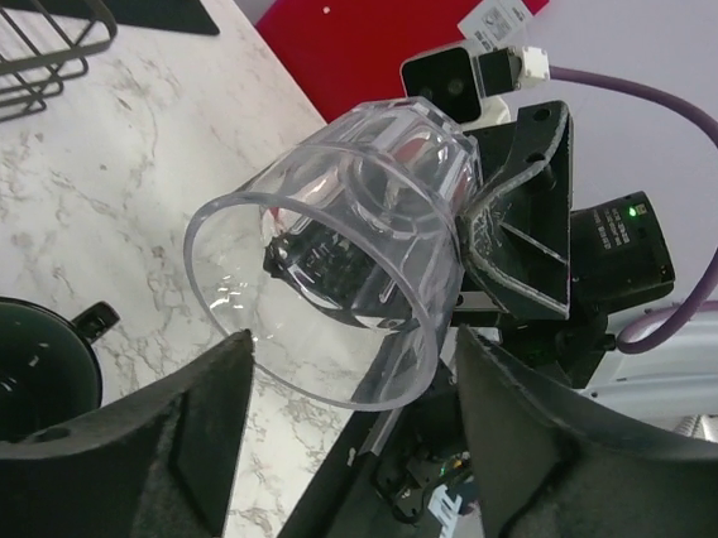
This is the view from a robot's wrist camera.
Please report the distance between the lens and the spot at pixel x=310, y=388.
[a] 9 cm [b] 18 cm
[b] 18 cm
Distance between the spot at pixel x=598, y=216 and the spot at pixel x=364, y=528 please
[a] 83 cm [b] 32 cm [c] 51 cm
[b] 32 cm
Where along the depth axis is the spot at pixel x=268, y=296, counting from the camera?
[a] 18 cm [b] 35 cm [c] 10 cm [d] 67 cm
[a] 18 cm
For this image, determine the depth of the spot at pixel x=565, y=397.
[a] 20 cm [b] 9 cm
[b] 9 cm
